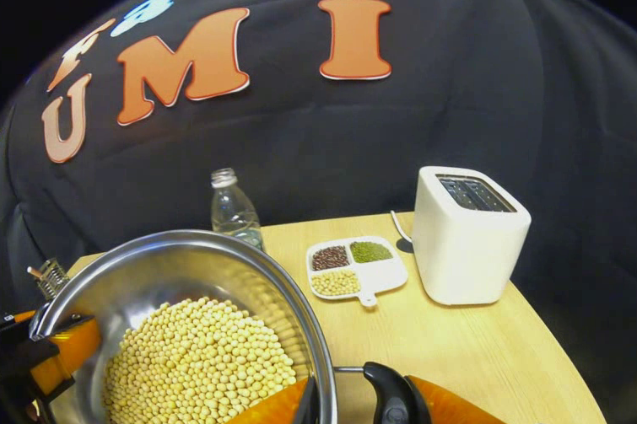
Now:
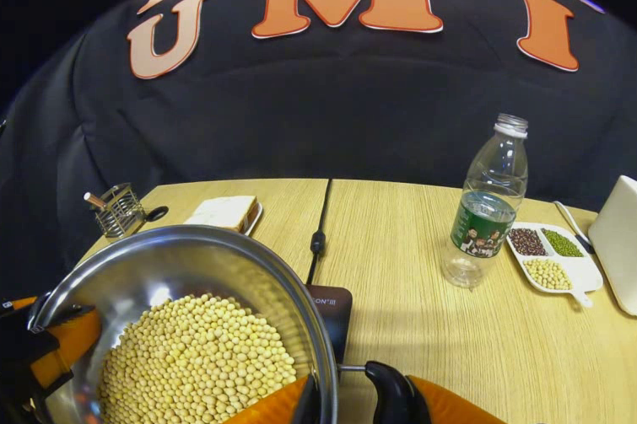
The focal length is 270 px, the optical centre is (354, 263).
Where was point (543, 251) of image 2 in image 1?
[345, 262]
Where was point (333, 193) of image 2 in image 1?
hidden
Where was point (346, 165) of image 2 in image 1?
[205, 220]
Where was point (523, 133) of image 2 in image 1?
[230, 181]
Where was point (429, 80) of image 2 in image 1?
[248, 135]
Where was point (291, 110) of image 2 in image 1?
[156, 183]
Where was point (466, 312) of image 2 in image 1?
hidden
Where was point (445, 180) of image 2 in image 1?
[286, 216]
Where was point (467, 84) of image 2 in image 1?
[281, 129]
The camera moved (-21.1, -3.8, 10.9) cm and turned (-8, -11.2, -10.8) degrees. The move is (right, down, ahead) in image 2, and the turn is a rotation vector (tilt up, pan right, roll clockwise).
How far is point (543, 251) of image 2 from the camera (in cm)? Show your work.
Match in image 1: (345, 262)
Lens distortion: too large to triangulate
Depth ≈ 34.3 cm
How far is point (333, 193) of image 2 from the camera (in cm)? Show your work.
Match in image 1: hidden, so can't triangulate
Depth ≈ 48.3 cm
